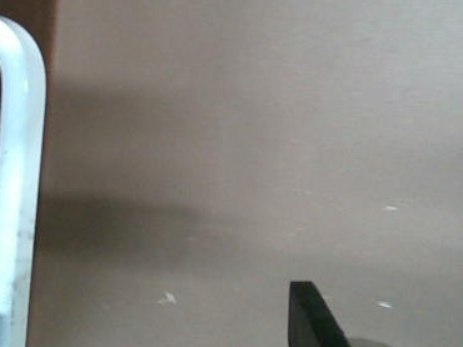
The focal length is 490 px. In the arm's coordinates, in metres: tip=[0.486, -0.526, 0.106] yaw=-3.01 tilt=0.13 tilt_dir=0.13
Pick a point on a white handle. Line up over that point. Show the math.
White handle: pixel (16, 206)
Going straight down, the gripper lands at: (185, 214)
Gap right in the image: about -0.025 m
Gap up in the image: about 0.045 m
Image right, in the arm's axes = (cos(yaw), sin(yaw)) = (cos(-3.01), sin(-3.01)) = (-0.991, -0.131)
Image up, in the arm's axes = (-sin(yaw), cos(yaw)) = (0.131, -0.991)
Move = gap right * image right + gap up * image up = -0.025 * (-0.991, -0.131) + 0.045 * (0.131, -0.991) = (0.031, -0.041) m
Goal = tip + move = (0.486, -0.526) + (0.031, -0.041) = (0.517, -0.567) m
Distance to move = sqrt(0.031^2 + (-0.041)^2) = 0.051 m
Already lined up (within 0.02 m)? 0.051 >= 0.02, so no
